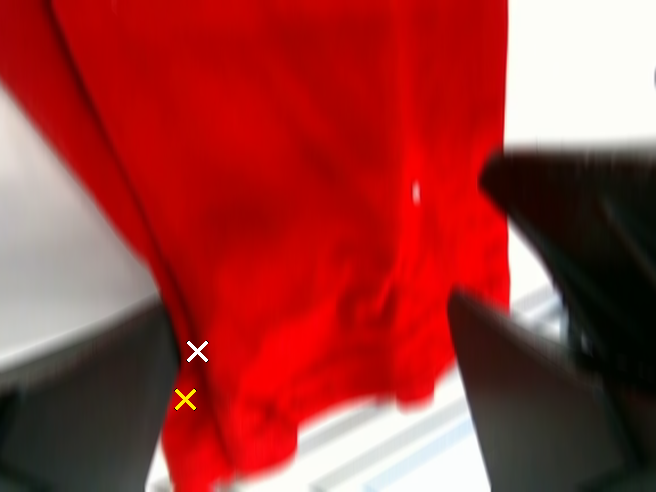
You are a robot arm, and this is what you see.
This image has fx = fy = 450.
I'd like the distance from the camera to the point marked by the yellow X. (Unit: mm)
about 152 mm
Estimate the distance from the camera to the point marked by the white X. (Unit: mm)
about 149 mm
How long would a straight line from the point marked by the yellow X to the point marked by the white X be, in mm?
about 18 mm
